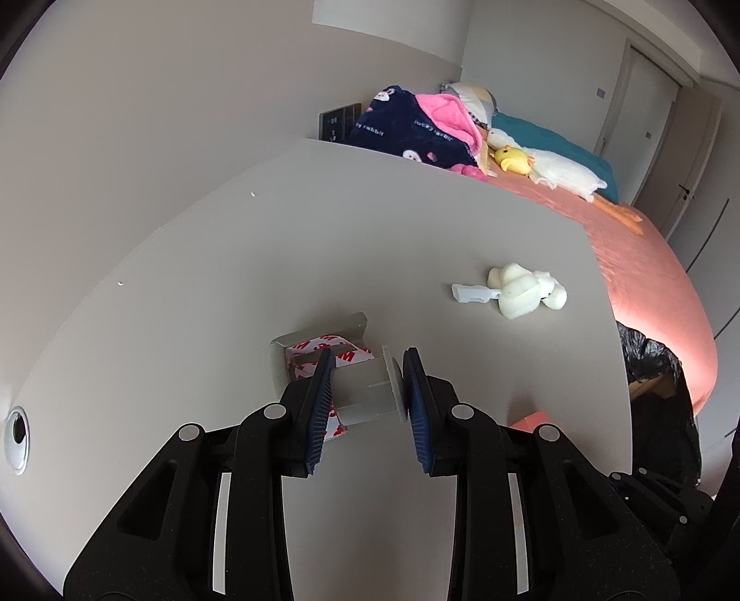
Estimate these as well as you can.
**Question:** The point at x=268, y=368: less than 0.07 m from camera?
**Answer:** no

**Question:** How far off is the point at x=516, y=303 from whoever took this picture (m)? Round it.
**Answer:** Estimated at 0.20 m.

